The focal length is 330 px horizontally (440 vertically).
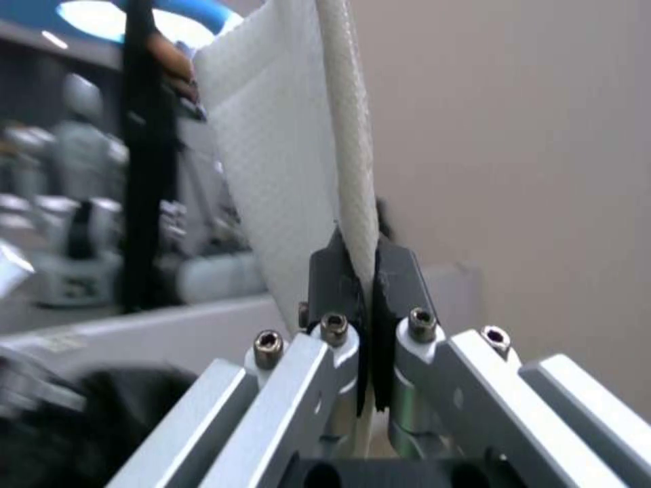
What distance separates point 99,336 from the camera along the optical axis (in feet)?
1.869

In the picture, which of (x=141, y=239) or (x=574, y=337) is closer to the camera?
(x=574, y=337)

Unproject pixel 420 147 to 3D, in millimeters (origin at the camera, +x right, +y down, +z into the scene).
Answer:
(494, -387, 1746)

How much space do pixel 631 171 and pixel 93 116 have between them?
2801 mm

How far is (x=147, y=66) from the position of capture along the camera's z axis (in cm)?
164.4

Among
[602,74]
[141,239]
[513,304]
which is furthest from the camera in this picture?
[141,239]

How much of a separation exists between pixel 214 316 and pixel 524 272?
1288mm

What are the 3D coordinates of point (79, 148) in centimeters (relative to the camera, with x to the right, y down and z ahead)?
(-158.4, -46.4, 209.1)

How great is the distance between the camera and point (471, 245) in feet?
5.131

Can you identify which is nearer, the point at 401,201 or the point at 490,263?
the point at 490,263

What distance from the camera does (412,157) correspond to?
1785mm

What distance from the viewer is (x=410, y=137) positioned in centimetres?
179.2

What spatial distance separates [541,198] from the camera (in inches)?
52.90

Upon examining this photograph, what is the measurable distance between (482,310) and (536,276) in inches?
10.23

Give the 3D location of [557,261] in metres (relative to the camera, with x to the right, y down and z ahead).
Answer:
(0.920, 0.052, 1.313)

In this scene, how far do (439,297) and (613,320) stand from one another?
601 millimetres

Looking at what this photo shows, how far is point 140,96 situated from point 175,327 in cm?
136.3

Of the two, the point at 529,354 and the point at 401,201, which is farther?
the point at 401,201

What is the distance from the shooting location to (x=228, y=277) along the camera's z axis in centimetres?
129.4

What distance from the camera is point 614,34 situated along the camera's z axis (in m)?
1.157

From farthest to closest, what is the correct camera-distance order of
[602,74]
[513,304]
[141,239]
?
[141,239] > [513,304] > [602,74]

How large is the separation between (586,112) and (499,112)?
313 millimetres

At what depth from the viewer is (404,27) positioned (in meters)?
1.797
